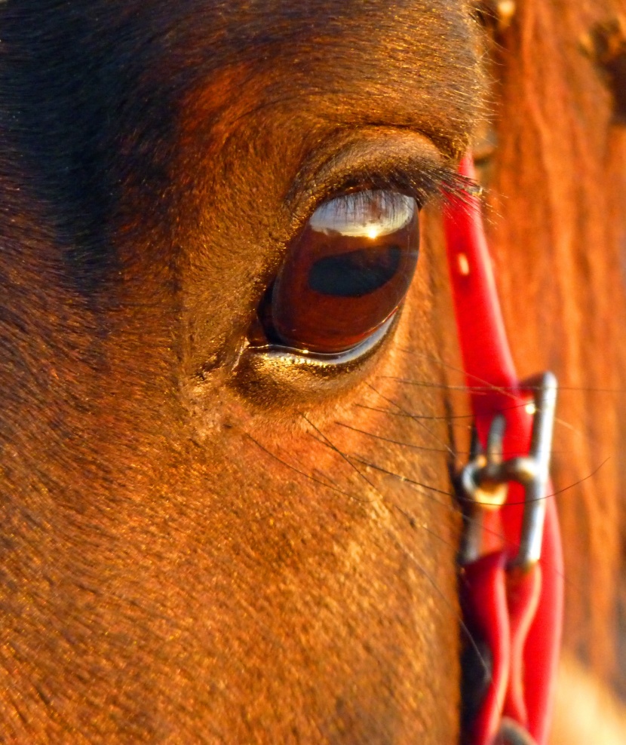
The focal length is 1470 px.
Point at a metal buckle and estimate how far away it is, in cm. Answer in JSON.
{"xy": [516, 469], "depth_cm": 34.3}
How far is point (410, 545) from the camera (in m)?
0.324
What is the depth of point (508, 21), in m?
0.378
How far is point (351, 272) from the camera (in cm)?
29.7
